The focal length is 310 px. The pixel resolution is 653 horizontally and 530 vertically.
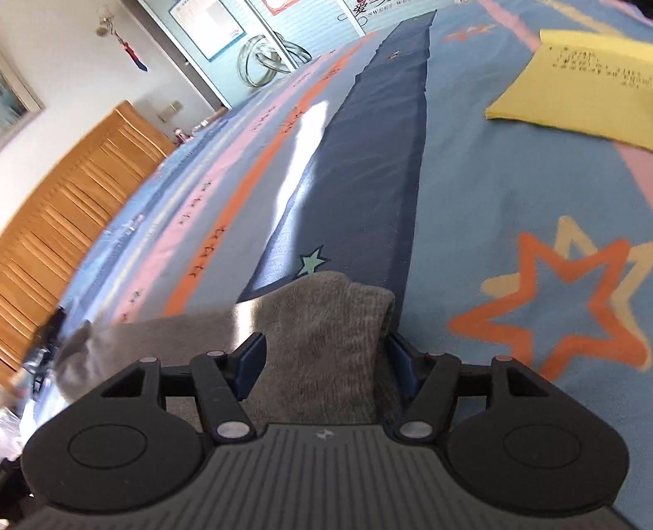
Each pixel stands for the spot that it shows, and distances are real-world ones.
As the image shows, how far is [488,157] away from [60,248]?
5.792 feet

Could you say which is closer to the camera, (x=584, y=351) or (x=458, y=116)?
(x=584, y=351)

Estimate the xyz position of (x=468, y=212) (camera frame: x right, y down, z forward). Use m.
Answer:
(0.091, -0.034, 0.183)

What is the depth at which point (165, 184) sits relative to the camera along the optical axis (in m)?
1.039

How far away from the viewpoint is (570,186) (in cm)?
14.5

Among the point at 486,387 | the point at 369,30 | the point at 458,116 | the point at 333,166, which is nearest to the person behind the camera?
the point at 486,387

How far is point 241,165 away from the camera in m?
0.554

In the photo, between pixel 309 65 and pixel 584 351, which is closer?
pixel 584 351

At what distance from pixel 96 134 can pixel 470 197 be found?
2.028m

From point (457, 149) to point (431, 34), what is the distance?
21.30 inches

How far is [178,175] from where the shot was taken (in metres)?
0.984

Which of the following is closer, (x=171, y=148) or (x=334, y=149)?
(x=334, y=149)

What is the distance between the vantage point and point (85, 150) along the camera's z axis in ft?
4.283

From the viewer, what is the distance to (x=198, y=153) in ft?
3.419

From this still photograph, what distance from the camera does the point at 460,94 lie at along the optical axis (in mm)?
288

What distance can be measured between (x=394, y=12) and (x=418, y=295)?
213.7cm

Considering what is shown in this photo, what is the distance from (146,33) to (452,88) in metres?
2.766

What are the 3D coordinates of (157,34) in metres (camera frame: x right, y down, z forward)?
(-1.416, -1.942, 1.767)

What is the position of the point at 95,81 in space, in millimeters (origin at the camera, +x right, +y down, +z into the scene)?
(-1605, -1281, 1410)

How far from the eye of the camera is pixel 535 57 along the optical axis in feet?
0.792

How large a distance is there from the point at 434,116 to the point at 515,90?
0.313 ft

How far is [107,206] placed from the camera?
1.395 m

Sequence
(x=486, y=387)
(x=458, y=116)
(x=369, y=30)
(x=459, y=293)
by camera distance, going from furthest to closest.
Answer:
(x=369, y=30) > (x=458, y=116) > (x=459, y=293) > (x=486, y=387)
